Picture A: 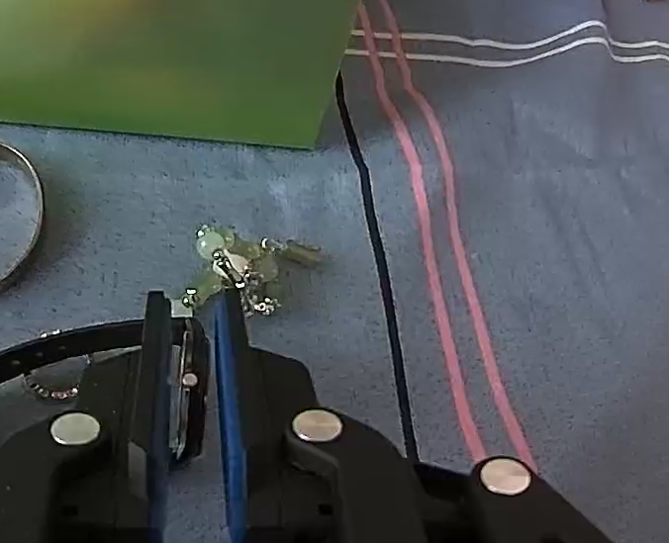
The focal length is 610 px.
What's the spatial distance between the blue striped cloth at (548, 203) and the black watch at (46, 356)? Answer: About 20.3 cm.
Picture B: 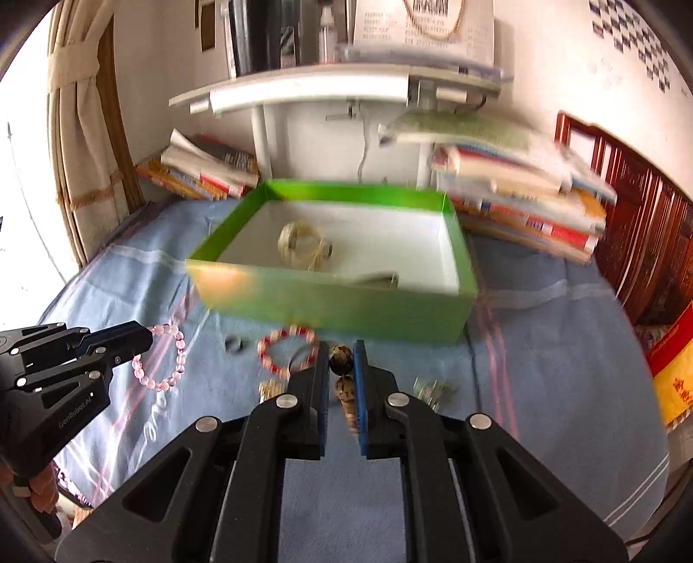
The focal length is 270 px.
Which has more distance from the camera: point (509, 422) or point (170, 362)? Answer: Point (170, 362).
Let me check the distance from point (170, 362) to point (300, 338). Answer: About 14.7 cm.
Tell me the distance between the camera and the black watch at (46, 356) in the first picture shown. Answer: About 15.2 cm.
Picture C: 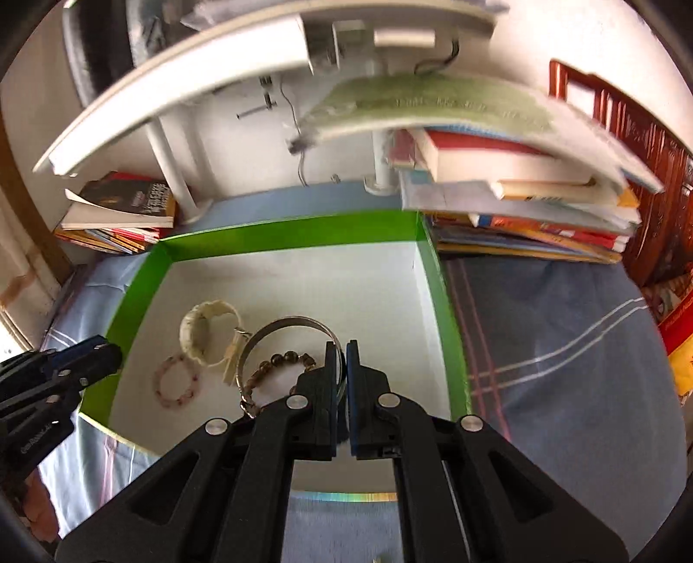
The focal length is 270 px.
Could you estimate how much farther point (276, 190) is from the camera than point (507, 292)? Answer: About 23.7 cm.
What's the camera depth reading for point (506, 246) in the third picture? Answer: About 23.8 cm.
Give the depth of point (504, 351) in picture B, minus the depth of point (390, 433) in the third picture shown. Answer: 15.8 cm.
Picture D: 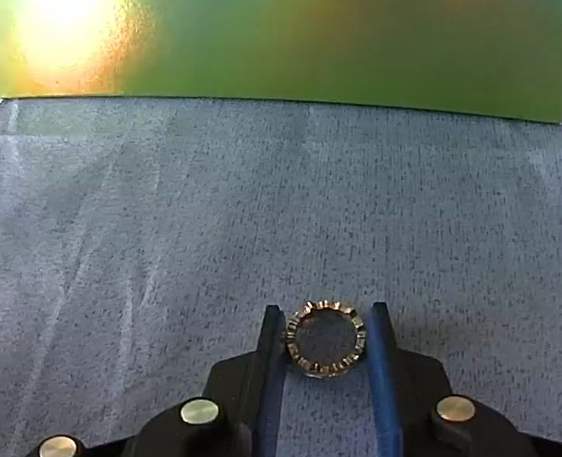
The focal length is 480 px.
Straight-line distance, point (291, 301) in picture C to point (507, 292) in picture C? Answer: About 21.2 cm.
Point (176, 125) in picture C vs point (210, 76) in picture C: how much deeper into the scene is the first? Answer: About 25.2 cm.
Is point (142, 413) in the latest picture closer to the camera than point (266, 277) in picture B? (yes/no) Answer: Yes.
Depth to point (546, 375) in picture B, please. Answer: About 20.4 cm.
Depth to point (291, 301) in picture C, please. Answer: About 25.5 cm.
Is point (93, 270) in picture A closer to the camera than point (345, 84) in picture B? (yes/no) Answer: Yes.
